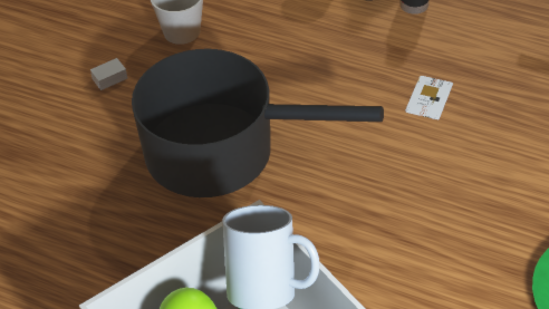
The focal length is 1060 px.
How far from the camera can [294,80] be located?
1.71 metres

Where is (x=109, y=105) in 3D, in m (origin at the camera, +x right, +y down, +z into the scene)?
(-0.263, -0.079, 1.686)

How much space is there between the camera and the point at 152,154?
59.85 inches

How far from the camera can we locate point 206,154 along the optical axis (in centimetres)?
147.5

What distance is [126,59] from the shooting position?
1.76 metres

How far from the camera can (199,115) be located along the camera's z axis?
5.433 feet

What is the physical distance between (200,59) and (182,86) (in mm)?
57

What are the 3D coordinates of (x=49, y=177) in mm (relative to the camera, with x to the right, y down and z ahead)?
(-340, 35, 1586)

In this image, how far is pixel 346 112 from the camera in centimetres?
146.4

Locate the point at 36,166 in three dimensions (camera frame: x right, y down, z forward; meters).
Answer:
(-0.364, 0.019, 1.603)

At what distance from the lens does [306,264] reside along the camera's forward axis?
50.17 inches

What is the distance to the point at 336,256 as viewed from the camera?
57.71 inches

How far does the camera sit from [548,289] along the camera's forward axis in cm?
139.8

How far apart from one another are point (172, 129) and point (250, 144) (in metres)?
0.18
